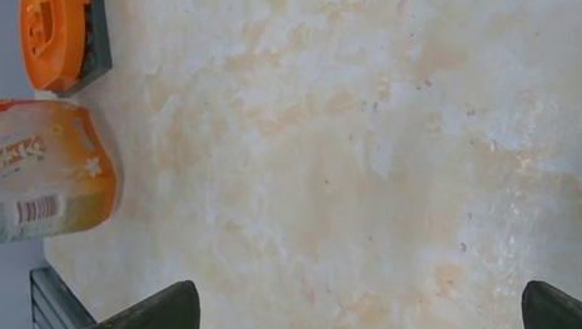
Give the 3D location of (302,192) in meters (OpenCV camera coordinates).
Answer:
(0.006, 0.013, 0.262)

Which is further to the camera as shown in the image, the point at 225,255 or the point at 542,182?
the point at 225,255

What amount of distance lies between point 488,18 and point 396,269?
0.10 meters

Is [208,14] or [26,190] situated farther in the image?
[26,190]

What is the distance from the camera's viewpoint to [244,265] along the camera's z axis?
0.31 m

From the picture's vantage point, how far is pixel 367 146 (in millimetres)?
223

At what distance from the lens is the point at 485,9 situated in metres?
0.17

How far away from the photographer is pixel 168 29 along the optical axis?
366mm

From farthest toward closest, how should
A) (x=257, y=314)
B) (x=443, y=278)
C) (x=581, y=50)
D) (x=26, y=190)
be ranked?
1. (x=26, y=190)
2. (x=257, y=314)
3. (x=443, y=278)
4. (x=581, y=50)

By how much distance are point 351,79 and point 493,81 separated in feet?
0.23

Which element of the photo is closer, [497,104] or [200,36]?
[497,104]

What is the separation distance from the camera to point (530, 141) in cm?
16.2

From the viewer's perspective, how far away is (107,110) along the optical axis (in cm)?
47.3

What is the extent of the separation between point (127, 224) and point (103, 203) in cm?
2.6

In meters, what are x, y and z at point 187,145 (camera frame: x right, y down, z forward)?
(-0.064, -0.011, 0.358)

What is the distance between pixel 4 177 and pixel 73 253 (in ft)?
0.65

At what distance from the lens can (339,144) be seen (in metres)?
0.24

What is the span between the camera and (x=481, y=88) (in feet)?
0.58

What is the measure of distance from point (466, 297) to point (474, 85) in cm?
7.4

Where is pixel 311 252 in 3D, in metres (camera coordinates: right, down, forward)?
(0.010, 0.042, 0.258)

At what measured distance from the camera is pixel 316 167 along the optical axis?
0.827ft

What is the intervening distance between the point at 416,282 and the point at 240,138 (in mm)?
138

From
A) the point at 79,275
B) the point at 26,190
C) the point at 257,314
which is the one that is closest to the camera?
the point at 257,314
